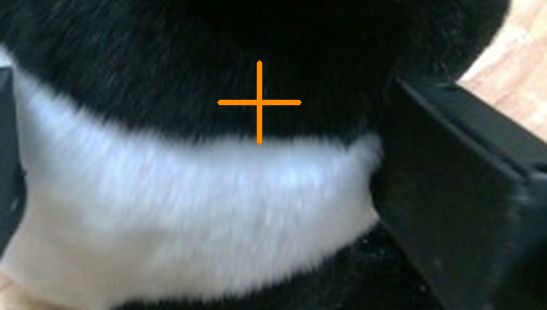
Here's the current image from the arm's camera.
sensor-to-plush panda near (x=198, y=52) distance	9.3 centimetres
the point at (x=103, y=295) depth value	10.5 centimetres
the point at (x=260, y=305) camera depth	12.0 centimetres
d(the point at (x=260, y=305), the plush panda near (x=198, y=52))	5.5 centimetres
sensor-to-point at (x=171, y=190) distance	9.1 centimetres
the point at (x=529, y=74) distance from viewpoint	24.6 centimetres
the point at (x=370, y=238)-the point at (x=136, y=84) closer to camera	the point at (x=136, y=84)
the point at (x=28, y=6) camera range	9.4 centimetres
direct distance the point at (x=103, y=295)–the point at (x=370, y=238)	5.1 centimetres
